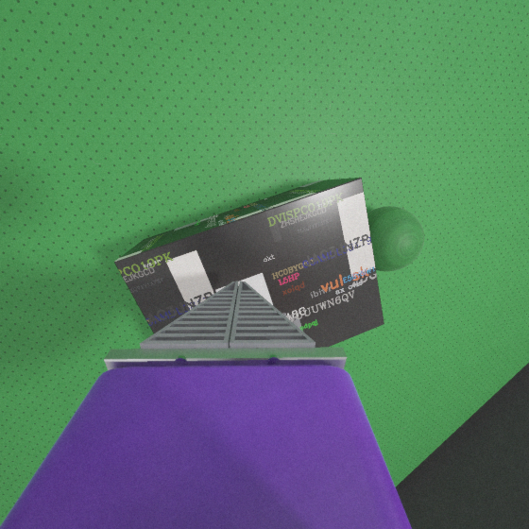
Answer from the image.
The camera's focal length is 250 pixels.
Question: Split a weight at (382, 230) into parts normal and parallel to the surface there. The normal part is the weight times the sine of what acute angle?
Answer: 39 deg

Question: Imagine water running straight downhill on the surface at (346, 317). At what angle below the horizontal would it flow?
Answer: 0 deg

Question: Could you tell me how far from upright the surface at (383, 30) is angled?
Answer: 90 deg

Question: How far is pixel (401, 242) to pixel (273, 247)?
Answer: 12.3 centimeters

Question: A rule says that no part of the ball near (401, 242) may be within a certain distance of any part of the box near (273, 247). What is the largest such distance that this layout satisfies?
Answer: 1.1 centimeters

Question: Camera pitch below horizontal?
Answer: 69 deg

